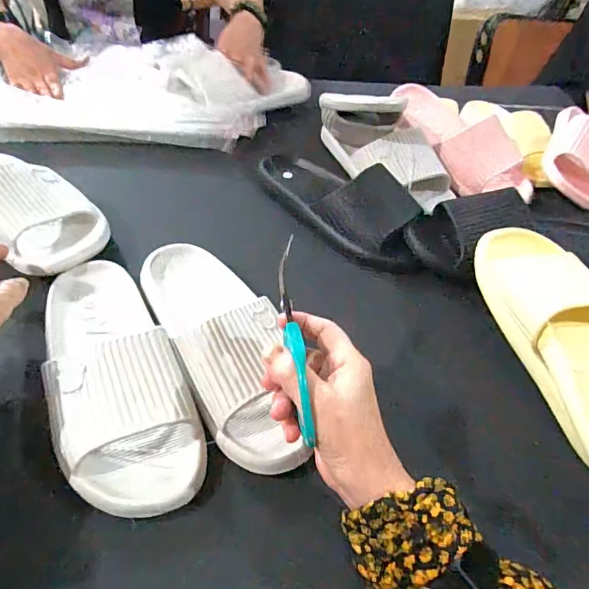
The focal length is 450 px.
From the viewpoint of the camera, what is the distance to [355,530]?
29.3 cm

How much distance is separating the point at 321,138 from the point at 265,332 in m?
0.445

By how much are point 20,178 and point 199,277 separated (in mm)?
222

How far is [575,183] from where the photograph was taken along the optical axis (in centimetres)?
65.8

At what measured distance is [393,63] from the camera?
1.272 metres

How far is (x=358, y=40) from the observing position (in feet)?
4.167

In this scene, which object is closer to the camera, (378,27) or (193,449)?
(193,449)

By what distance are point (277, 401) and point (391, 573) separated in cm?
12.9

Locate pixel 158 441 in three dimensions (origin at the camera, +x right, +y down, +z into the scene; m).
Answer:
(-0.108, 0.116, 0.360)

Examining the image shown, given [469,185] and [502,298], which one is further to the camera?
[469,185]

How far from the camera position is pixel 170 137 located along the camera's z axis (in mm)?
682

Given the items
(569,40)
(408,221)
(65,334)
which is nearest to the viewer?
(65,334)

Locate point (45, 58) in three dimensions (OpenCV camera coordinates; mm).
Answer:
(-425, -404, 777)

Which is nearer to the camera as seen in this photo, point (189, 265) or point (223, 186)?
point (189, 265)

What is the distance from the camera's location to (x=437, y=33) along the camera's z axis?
48.19 inches

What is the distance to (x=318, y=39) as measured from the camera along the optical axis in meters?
1.290

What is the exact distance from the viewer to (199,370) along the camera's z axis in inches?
14.48

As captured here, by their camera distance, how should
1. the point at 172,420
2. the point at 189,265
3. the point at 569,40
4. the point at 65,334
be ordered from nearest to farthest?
1. the point at 172,420
2. the point at 65,334
3. the point at 189,265
4. the point at 569,40

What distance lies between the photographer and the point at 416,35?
122.6 cm

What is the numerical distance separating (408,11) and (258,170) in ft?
2.869

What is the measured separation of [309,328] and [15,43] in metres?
0.783

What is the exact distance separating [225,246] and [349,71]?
3.226ft

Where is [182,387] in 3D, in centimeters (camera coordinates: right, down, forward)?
(-8.9, 7.4, 36.2)
